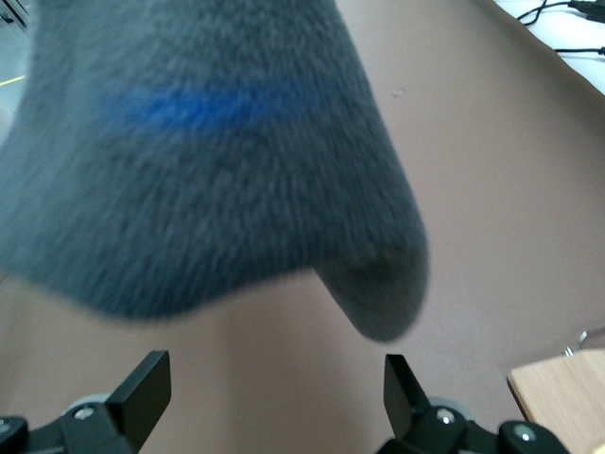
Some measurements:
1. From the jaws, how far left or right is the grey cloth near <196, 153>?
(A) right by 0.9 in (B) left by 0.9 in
B
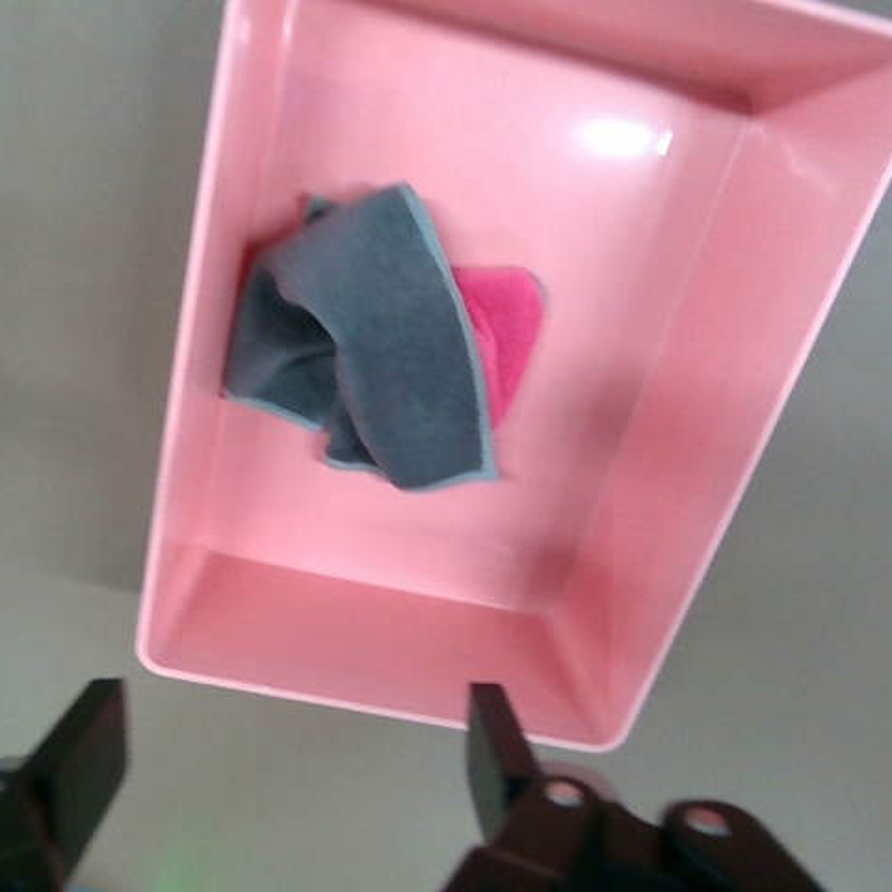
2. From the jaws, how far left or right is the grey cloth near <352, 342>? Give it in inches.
Right by 0.5 in
